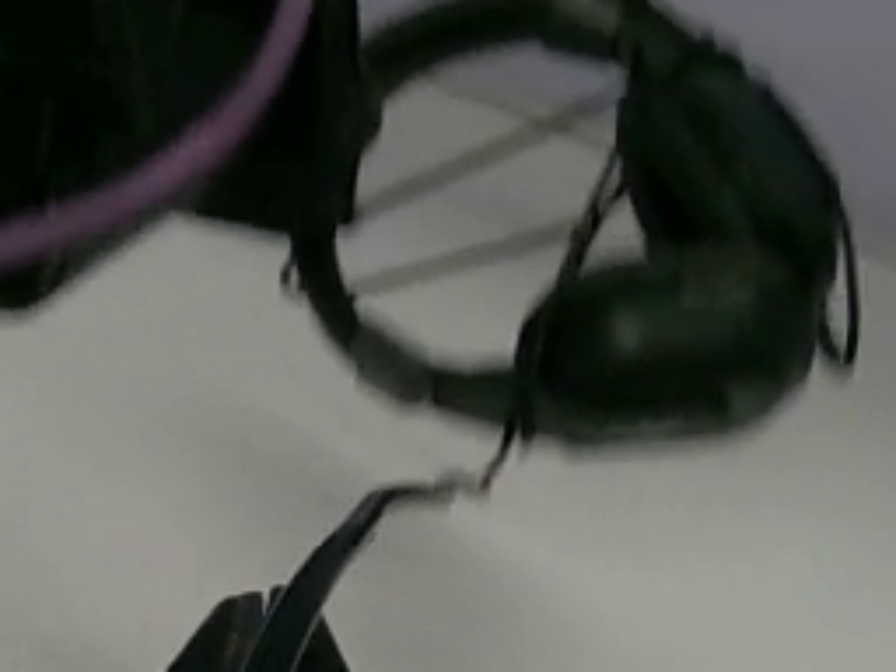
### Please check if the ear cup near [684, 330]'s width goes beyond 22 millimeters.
yes

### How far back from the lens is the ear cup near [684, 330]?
Roughly 40.1 centimeters.

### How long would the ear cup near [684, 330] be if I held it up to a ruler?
Probably 8.8 centimeters.

